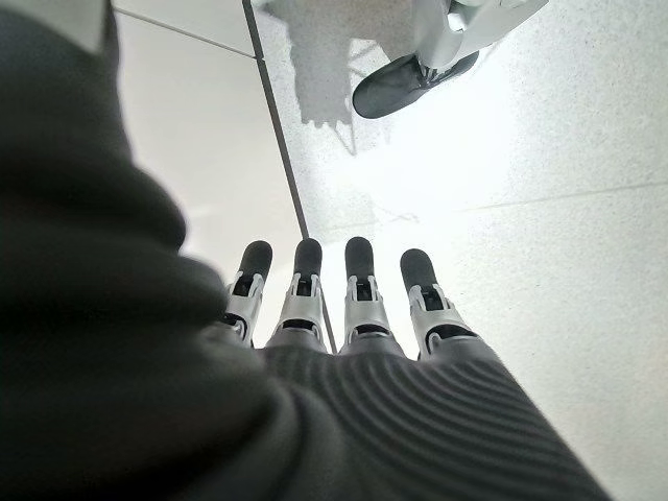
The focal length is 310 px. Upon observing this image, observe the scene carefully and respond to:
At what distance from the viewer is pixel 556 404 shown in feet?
1.872

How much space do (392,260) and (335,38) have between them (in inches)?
13.94

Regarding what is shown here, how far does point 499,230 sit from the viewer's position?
1.614 feet

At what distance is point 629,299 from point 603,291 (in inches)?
1.67

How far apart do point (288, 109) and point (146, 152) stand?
0.323 meters

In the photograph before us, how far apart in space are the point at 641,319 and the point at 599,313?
6.5 cm

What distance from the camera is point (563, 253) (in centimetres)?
48.2

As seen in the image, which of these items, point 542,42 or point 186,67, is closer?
point 186,67

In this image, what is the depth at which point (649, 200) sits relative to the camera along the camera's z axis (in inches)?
17.03

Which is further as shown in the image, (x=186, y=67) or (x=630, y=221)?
(x=630, y=221)

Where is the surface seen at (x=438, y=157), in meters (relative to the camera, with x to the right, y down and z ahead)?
(0.199, -0.147, 0.473)

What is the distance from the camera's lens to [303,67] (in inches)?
18.35

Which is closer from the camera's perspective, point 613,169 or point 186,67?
point 186,67

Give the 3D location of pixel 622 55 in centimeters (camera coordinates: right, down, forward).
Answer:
(40.1, -25.2, 38.0)

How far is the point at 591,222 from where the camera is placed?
1.505 ft

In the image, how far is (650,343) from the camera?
1.636ft

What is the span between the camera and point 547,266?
494 mm

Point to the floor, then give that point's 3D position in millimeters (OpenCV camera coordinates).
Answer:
(543, 125), at (327, -178, 430)
